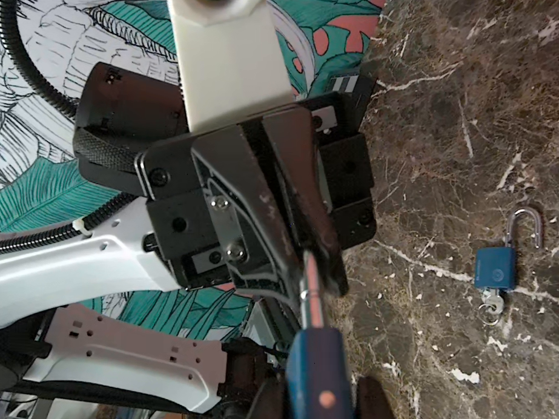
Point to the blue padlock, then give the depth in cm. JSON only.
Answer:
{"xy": [315, 394], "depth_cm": 8.1}

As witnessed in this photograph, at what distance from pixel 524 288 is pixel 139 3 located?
2.184 ft

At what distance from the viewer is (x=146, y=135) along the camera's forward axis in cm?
24.2

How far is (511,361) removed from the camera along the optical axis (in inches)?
13.31

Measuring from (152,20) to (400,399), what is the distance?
636mm

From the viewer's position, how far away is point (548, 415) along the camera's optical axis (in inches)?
11.92

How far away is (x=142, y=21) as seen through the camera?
26.51 inches

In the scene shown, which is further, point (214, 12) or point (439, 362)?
point (439, 362)

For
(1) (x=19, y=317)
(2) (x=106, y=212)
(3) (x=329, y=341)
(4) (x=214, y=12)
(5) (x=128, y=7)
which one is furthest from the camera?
(5) (x=128, y=7)

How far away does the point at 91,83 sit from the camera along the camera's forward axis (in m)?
0.236

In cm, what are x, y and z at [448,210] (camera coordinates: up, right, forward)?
(0.0, 19.1, 44.7)

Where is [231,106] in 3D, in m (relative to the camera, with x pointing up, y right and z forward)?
(0.042, -0.020, 0.174)

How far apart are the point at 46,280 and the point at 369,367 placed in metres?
0.350

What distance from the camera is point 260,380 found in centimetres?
52.6

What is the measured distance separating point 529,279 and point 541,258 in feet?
0.066

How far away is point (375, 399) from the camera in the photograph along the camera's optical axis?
83 millimetres

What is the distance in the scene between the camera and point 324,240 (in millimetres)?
120

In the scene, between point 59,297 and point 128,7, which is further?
point 128,7
